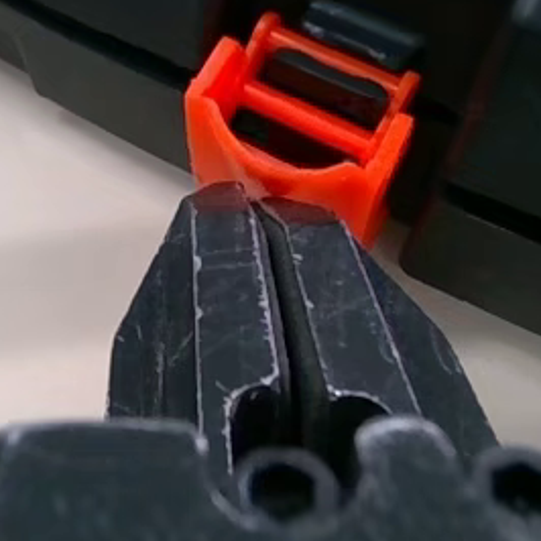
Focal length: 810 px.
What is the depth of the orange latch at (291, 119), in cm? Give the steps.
True span ≈ 2.8 cm
Edge pixels: (189, 82), (401, 159)
Span in the image = sqrt((401 - 189)^2 + (159 - 82)^2) = 226 px
Depth = focal length * true span / span in the image = 810 * 2.8 / 226 = 10.0 cm
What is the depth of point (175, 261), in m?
0.079
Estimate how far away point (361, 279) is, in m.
0.074
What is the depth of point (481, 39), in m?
0.100
